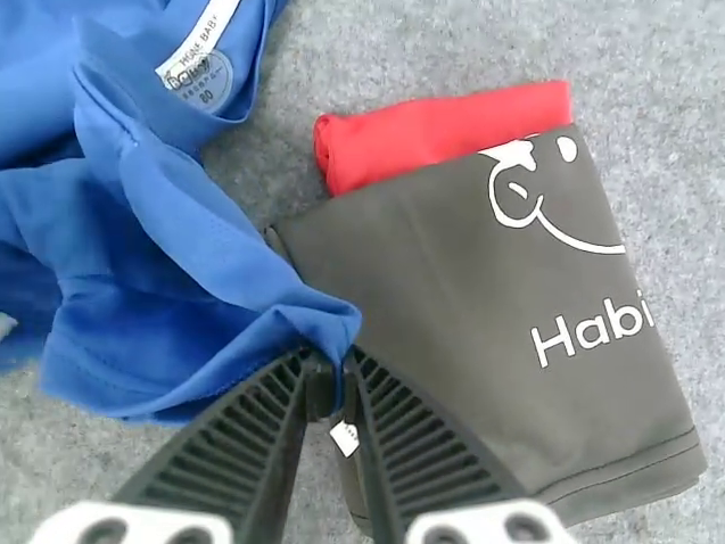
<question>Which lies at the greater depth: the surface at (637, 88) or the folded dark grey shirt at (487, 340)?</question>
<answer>surface at (637, 88)</answer>
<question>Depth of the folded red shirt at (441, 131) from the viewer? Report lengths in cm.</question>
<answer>25.7</answer>
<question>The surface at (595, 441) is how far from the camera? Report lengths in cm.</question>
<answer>22.8</answer>
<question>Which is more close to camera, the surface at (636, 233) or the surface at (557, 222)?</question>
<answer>surface at (557, 222)</answer>
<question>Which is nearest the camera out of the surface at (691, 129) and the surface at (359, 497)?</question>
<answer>surface at (359, 497)</answer>
